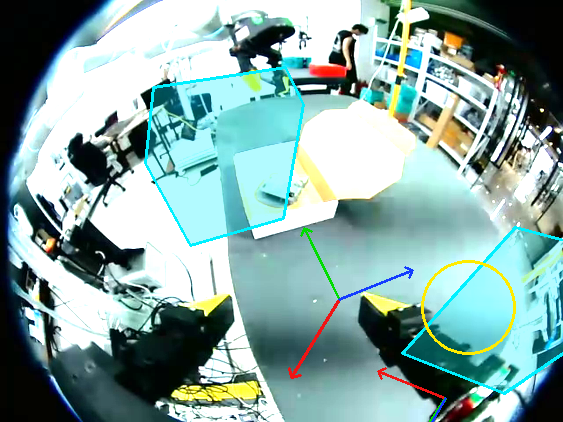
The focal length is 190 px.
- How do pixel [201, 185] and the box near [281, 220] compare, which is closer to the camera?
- The box near [281, 220].
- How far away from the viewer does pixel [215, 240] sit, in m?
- Approx. 1.17 m.
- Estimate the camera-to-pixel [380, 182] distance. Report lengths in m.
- Approx. 0.25 m.
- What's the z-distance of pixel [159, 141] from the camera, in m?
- Approx. 2.14 m.
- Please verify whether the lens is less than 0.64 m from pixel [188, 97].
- No.
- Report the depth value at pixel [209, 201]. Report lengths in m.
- Approx. 1.39 m.
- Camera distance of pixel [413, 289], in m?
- Approx. 0.24 m.
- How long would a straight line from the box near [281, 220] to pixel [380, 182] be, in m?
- Approx. 0.16 m.
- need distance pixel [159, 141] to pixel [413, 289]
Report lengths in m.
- Approx. 3.33 m.
